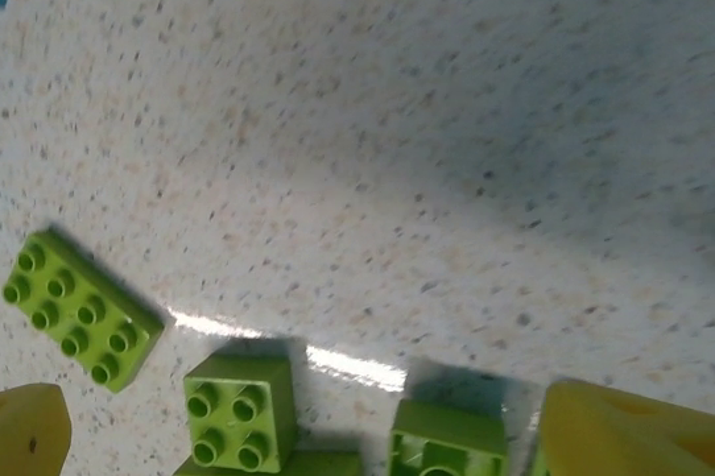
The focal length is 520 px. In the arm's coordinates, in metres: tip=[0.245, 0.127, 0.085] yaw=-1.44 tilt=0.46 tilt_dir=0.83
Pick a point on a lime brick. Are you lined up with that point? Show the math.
Lime brick: at (100, 327)
Going straight down, the gripper lands at: (375, 299)
Gap right in the picture ≈ -0.100 m
Gap up in the picture ≈ -0.016 m
Picture right, in the arm's axes = (cos(yaw), sin(yaw)) = (cos(-1.44), sin(-1.44)) = (0.130, -0.991)
Picture up, in the arm's axes = (-sin(yaw), cos(yaw)) = (0.991, 0.130)
Move = gap right · picture right + gap up · picture up = -0.100 · (0.130, -0.991) + (-0.016) · (0.991, 0.130) = (-0.029, 0.097) m
Goal = tip + move = (0.245, 0.127) + (-0.029, 0.097) = (0.216, 0.224) m
Length of the move = √((-0.029)² + 0.097²) = 0.101 m
Lined up (within 0.02 m)? 0.101 ≥ 0.02, so no
